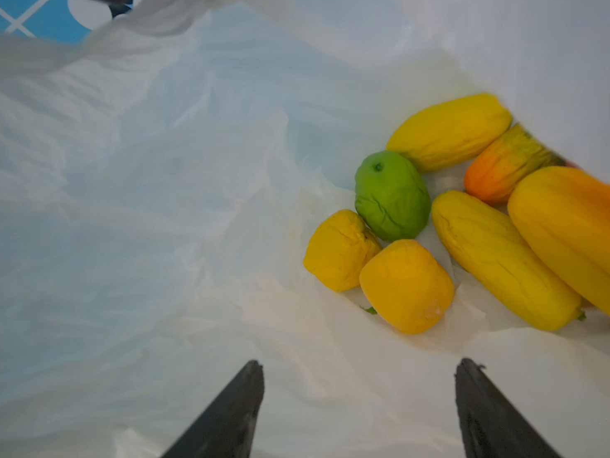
Of pixel <31, 9> and pixel <472, 444>, the more remote from the camera is pixel <31, 9>.
Of pixel <360, 169> and pixel <528, 250>, the more remote from the camera is pixel <360, 169>.
Of pixel <472, 165> and pixel <39, 11>, the more remote from the camera is pixel <39, 11>.
Pixel <568, 420> has a depth from the camera of 14.6 centimeters.
